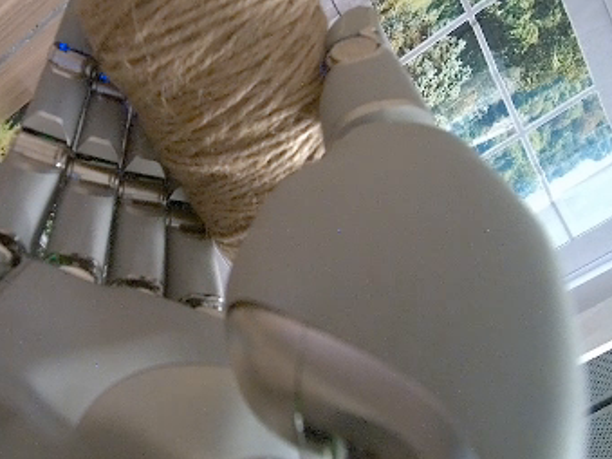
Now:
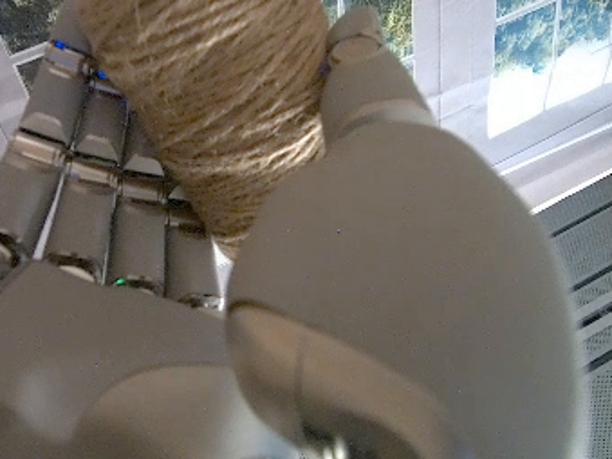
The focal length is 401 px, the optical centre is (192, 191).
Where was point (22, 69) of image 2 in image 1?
hidden
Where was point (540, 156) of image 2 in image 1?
out of view
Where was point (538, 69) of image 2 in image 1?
out of view
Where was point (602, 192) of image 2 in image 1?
out of view
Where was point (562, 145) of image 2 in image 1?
out of view
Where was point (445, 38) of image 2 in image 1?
out of view
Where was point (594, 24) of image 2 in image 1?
out of view
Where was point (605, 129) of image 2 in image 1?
out of view
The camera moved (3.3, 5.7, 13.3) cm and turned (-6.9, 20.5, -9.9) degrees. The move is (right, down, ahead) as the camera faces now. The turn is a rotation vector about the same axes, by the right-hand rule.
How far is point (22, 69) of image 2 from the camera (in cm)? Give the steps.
Match in image 1: hidden, so can't triangulate
Estimated depth ≈ 50.4 cm
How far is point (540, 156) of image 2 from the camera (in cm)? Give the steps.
Match in image 1: out of view, so can't triangulate
Estimated depth ≈ 81.5 cm
